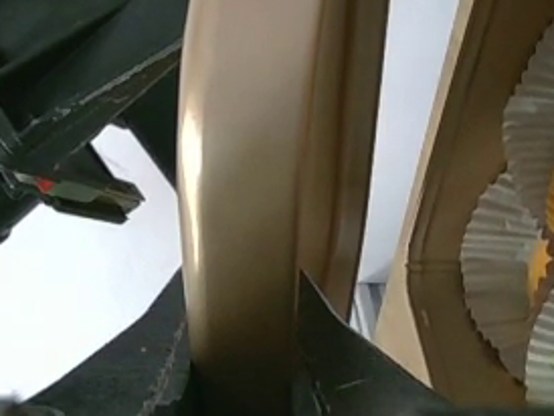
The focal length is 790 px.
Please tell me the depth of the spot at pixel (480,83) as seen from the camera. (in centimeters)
27.1
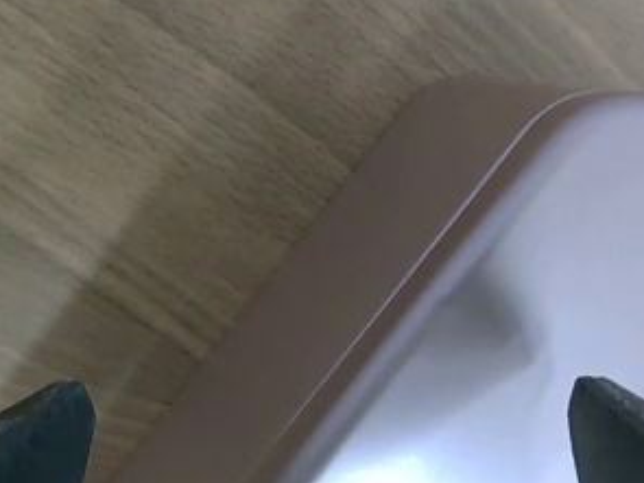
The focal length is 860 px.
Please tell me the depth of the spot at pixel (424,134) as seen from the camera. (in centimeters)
19.2
